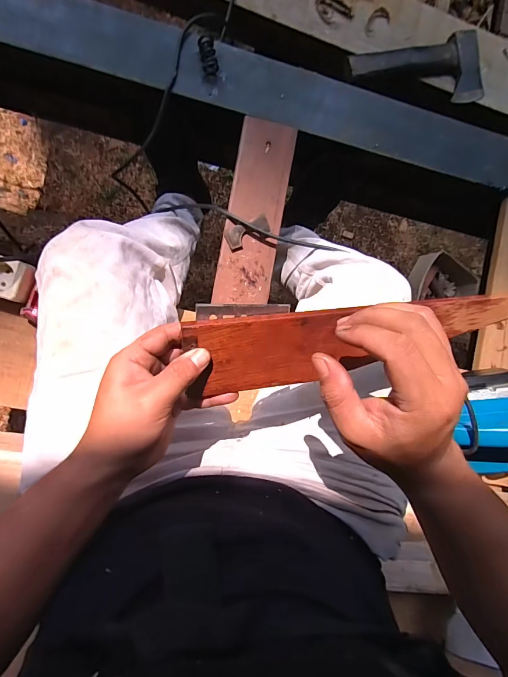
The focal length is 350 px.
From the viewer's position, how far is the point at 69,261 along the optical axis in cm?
39.4

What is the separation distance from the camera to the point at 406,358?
202 millimetres

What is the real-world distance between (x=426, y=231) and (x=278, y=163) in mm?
1394

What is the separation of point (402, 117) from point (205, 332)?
594mm

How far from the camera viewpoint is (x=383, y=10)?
64.8 cm

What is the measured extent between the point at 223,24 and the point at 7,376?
0.68 metres

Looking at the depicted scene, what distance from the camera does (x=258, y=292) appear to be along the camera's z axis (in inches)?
22.65

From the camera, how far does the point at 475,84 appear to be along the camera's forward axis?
67.1 cm

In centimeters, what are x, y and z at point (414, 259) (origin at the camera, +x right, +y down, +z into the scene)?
(75.4, -37.1, 164.1)

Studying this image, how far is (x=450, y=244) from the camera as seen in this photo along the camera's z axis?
1686 mm

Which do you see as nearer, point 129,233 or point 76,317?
point 76,317

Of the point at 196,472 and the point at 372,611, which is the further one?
the point at 196,472

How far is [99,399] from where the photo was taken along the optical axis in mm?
264

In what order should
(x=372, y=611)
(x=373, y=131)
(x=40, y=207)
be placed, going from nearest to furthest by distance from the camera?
(x=372, y=611) → (x=373, y=131) → (x=40, y=207)

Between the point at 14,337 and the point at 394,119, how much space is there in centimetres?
71.5

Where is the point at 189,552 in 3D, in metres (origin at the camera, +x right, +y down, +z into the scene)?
(-0.045, 0.147, 0.240)

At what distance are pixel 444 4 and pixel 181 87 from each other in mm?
1985

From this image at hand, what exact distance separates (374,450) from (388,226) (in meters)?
1.66

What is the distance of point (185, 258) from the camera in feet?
1.94

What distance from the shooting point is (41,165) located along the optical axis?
144.6 cm

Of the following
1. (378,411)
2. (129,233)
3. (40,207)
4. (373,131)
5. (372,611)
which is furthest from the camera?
(40,207)

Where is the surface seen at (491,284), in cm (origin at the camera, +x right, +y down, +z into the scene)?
(44.6, -10.2, 65.7)

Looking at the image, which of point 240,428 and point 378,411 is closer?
point 378,411
